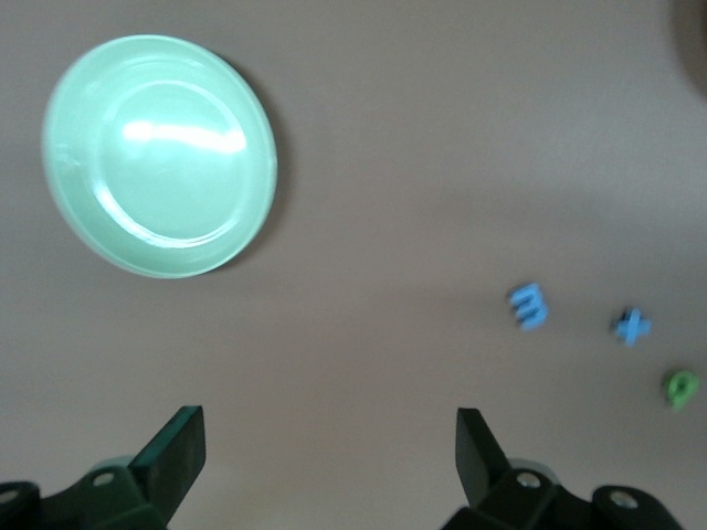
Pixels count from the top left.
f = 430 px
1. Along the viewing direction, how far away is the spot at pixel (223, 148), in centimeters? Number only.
37.4
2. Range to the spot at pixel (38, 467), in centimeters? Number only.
46.6
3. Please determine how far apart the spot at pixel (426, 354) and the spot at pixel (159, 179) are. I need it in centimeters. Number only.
29.6
